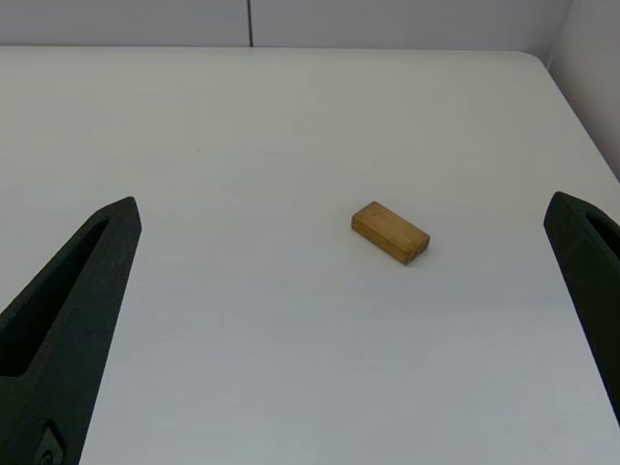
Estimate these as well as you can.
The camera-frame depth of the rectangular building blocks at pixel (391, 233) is 0.40 meters.
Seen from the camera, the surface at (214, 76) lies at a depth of 0.62 meters.
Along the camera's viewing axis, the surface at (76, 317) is 0.09 meters out.
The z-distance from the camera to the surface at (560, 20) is 0.66 meters.
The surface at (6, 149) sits 0.50 meters from the camera.
